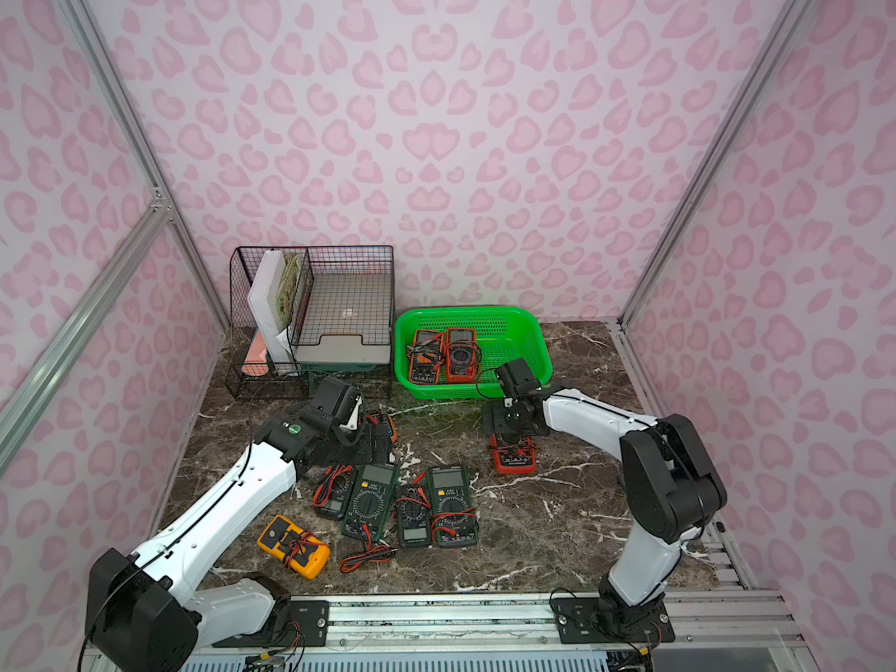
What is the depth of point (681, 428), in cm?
51.6
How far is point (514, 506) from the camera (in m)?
0.886
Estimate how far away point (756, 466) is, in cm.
83.2
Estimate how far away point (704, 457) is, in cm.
51.0
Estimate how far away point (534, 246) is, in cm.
108.3
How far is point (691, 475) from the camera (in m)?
0.512
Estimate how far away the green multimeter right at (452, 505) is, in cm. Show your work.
Physical size ≈ 9.1 cm
Opposite edges: (431, 507), (474, 503)
Size in pixels = √((474 - 431)² + (507 - 503)²) = 43 px
Focal length ≈ 420 px
Distance = focal length × physical size / size in pixels = 420 × 9.1 / 43 = 88.9 cm
